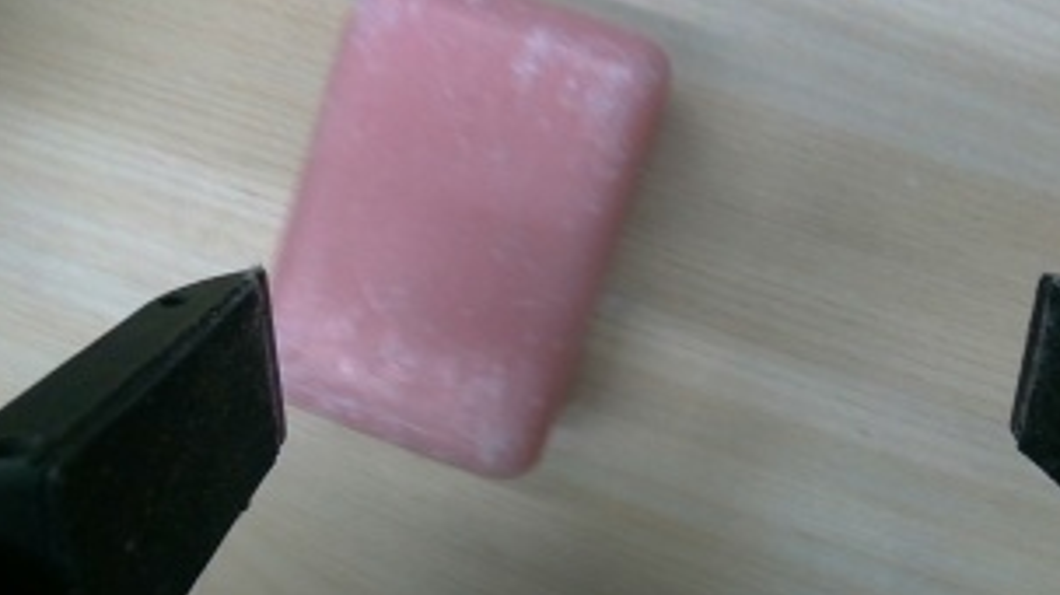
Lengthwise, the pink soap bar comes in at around 7 cm.
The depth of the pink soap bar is 12 cm.
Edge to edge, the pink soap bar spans 5 cm.
